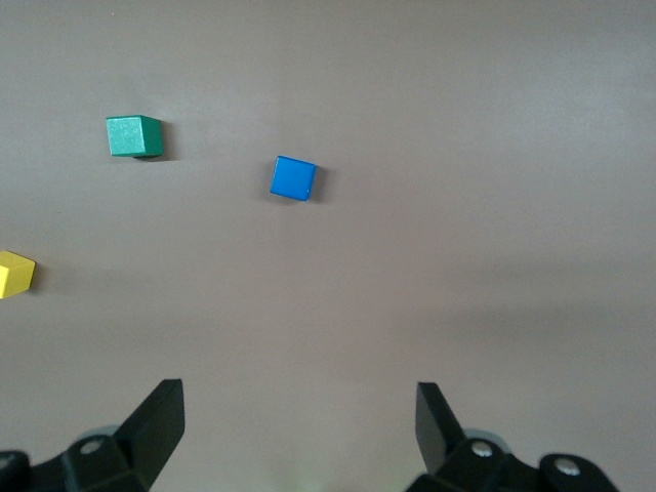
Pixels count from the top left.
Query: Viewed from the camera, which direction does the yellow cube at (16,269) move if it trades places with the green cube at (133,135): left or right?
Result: Right
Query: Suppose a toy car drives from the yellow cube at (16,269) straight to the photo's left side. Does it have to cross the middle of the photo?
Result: No
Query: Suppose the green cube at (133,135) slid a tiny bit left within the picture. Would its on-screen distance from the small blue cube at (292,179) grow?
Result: Yes
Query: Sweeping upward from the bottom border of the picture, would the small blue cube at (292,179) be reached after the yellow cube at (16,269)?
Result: Yes
